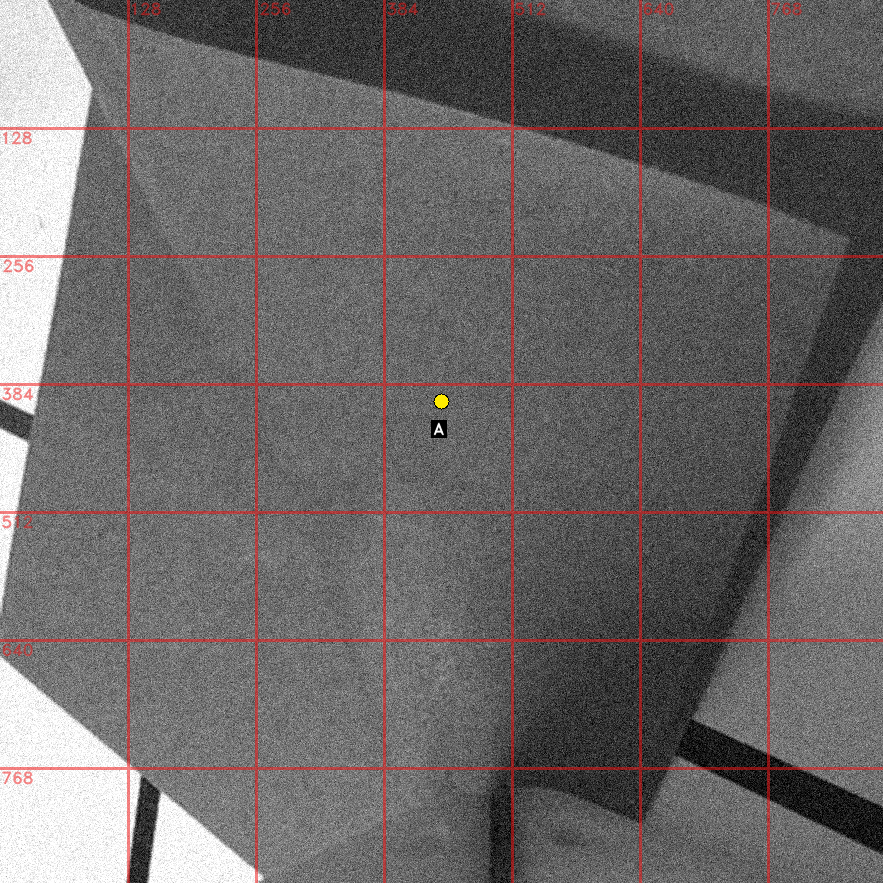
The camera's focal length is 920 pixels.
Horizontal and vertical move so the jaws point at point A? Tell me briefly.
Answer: Move 0.01 metres left and 0.04 metres up.
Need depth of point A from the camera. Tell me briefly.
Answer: The camera is 0.09 metres from point A.
